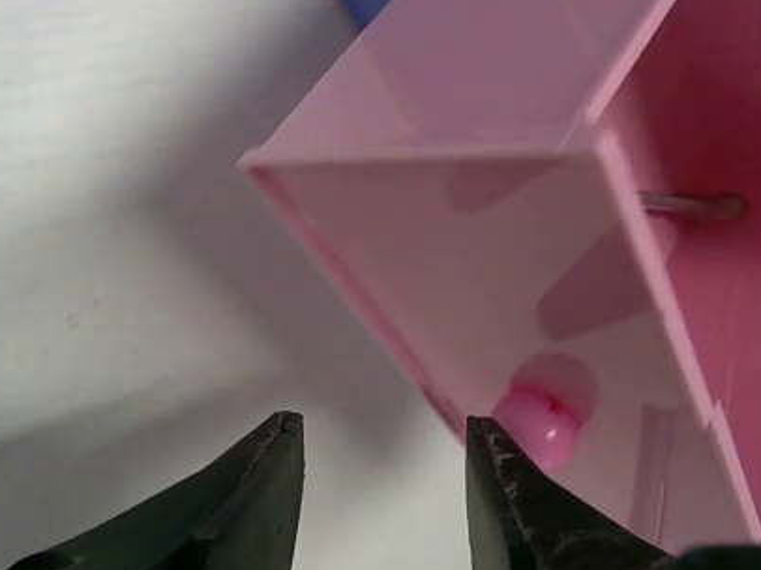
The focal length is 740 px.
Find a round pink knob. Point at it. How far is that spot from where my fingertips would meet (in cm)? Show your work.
Where the fingertips would meet: at (382, 429), depth ≈ 14.9 cm
Round pink knob: at (542, 415), depth ≈ 15.2 cm
Ahead = object depth - fingertip depth = 15.2 - 14.9 = 0.3 cm
Right of the fingertips ≈ 3.3 cm
Down from the fingertips ≈ -0.3 cm
Straight-line distance = √(ahead² + right² + down²) = √(0.3² + 3.3² + (-0.3)²) = 3.3 cm
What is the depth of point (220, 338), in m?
0.231
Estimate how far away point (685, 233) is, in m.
0.285
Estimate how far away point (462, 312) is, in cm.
14.3
